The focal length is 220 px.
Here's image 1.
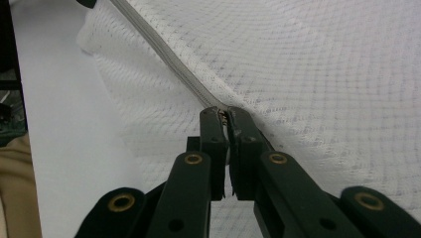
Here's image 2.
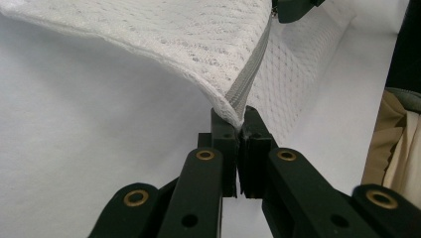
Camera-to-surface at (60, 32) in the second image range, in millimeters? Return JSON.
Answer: {"estimate_mm": 105}
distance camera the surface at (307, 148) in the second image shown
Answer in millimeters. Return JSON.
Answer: {"estimate_mm": 164}
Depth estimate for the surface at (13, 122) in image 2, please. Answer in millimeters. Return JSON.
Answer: {"estimate_mm": 98}
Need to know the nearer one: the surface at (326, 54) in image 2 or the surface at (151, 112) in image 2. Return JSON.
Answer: {"estimate": "surface at (151, 112) in image 2"}
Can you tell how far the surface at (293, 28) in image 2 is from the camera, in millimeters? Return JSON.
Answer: {"estimate_mm": 200}
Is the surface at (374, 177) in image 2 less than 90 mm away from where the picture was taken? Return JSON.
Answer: {"estimate": false}
